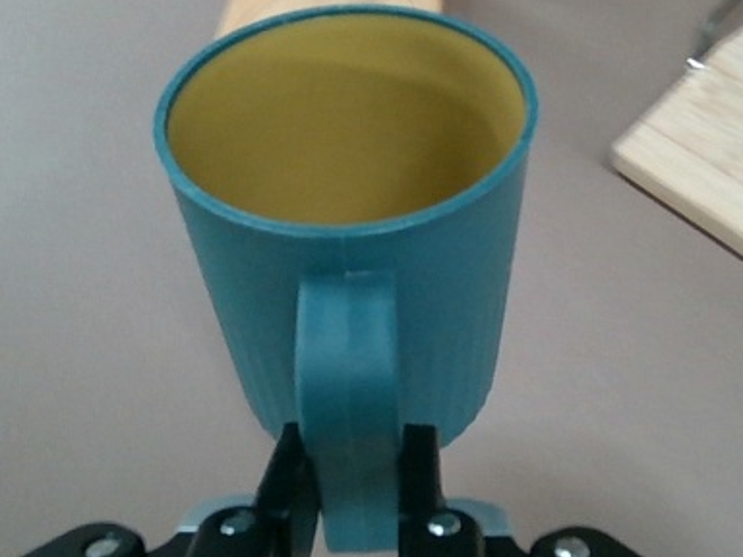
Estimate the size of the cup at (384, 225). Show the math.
Real span: about 11.1 cm
Edges: (307, 10), (458, 433)
Apparent span = sqrt((458 - 307)^2 + (433 - 10)^2) = 449 px
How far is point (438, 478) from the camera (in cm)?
13.9
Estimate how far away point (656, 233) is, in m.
0.34
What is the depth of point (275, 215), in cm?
20.7
